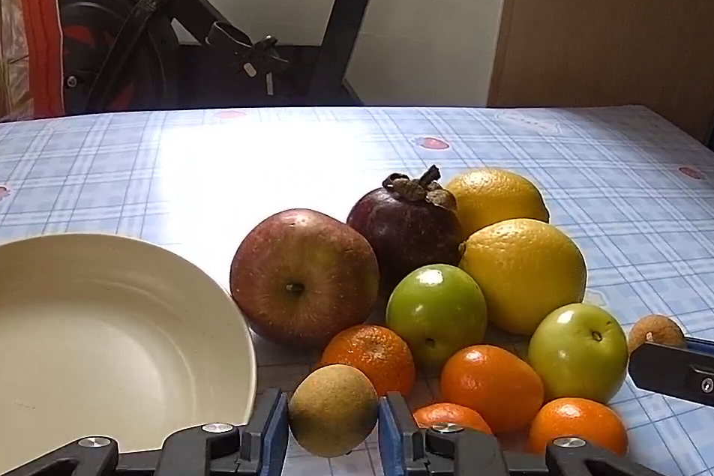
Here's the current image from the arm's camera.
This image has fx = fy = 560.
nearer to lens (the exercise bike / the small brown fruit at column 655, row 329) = small brown fruit
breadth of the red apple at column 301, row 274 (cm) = 6.1
